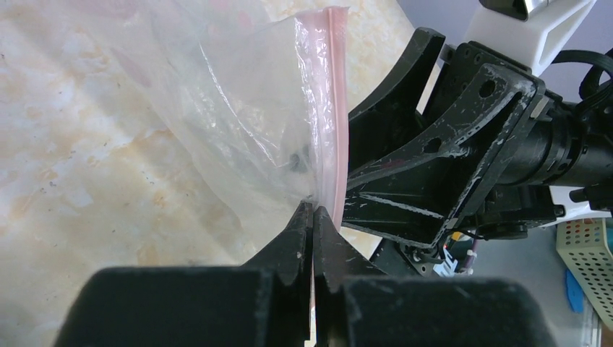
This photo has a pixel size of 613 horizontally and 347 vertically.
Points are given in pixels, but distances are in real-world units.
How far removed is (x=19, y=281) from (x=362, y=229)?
0.759 ft

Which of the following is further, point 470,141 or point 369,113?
point 369,113

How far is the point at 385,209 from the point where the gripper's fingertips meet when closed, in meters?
0.053

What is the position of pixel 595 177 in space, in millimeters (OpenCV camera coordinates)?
(181, 2, 197)

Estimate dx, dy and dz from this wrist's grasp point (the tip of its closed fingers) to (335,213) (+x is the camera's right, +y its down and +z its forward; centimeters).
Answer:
(1.1, -0.1, -0.7)

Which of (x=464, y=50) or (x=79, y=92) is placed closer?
(x=464, y=50)

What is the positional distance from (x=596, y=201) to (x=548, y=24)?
0.152 m

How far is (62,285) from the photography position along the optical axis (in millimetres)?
219

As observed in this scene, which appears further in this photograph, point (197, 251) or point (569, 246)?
point (569, 246)

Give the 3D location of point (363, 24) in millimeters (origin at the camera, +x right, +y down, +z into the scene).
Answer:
(80, -232, 482)

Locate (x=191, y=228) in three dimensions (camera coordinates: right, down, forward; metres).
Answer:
(-0.106, 0.049, 0.276)

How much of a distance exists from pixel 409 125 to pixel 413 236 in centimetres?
7.3

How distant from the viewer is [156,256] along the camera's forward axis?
0.841 ft

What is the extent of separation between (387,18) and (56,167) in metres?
0.501

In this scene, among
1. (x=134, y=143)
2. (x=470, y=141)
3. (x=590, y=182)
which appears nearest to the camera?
(x=470, y=141)

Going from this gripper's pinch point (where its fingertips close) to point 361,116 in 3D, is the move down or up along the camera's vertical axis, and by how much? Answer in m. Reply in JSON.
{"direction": "up", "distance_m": 0.056}

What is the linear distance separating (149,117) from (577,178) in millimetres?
328

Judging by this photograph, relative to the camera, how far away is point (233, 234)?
0.296 meters

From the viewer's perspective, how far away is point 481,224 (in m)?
0.366

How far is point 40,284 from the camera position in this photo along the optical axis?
0.214 metres

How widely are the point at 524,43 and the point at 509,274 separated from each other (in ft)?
1.715

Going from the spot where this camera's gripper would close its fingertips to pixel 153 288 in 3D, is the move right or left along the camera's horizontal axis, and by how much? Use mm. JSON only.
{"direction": "left", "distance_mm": 16}

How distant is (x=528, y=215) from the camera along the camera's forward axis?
332 millimetres

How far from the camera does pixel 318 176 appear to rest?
0.450ft

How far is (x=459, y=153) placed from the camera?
6.04 inches

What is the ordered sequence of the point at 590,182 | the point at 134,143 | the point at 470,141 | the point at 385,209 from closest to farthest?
the point at 470,141 → the point at 385,209 → the point at 590,182 → the point at 134,143

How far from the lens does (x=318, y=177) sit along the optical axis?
0.137m
